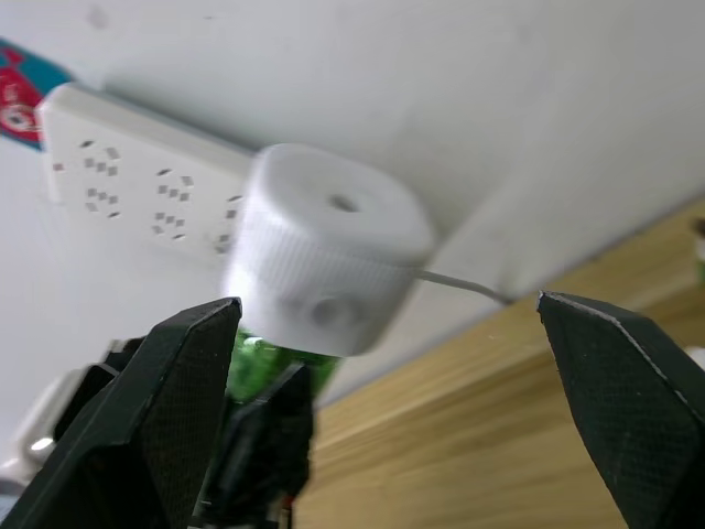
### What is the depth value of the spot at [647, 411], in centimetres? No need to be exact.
It's about 7 cm away.

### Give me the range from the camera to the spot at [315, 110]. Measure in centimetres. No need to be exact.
Estimated at 25 cm.

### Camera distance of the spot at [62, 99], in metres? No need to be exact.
It's 0.21 m away.

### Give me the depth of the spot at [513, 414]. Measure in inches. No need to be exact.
Approximately 13 in.

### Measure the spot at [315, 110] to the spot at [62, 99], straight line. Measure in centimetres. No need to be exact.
The distance is about 13 cm.

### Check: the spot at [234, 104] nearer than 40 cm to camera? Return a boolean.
True

